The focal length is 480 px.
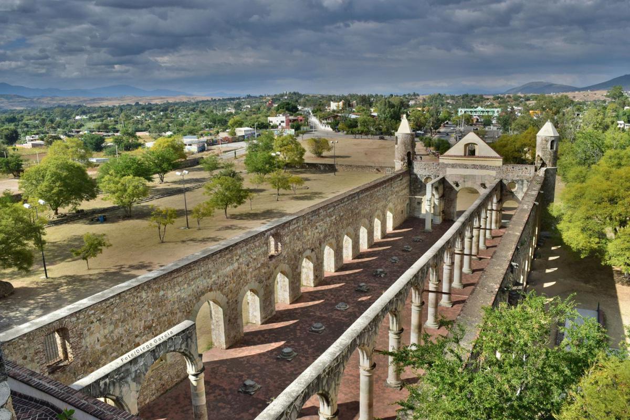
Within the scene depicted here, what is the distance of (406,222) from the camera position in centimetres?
3466

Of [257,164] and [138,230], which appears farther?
[257,164]

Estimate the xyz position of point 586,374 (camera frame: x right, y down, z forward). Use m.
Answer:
(5.92, 3.59, 10.41)

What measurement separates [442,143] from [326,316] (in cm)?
5492

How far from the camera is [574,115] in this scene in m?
79.1

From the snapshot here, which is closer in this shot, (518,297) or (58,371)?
(58,371)

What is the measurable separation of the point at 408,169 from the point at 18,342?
29424mm

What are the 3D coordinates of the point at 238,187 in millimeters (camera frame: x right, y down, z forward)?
(-6432, -1923, 40219)

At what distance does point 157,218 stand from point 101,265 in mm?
5914

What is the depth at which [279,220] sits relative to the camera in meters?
19.6

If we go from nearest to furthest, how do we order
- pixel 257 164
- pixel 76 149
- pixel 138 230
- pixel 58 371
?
pixel 58 371 → pixel 138 230 → pixel 257 164 → pixel 76 149

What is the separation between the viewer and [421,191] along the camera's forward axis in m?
36.1

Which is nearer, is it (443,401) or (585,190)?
(443,401)

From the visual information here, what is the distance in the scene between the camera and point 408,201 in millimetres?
35781

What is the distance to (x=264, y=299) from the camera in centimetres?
1859

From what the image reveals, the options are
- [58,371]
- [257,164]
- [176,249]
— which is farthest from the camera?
[257,164]

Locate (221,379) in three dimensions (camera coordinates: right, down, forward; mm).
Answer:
(-2910, 5286, 14914)

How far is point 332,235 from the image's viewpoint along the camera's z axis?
922 inches

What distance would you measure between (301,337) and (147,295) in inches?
251

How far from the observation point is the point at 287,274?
19969mm

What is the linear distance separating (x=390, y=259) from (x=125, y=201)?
975 inches

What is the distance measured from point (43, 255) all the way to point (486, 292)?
78.8 ft

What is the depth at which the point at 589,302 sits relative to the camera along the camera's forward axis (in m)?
22.1
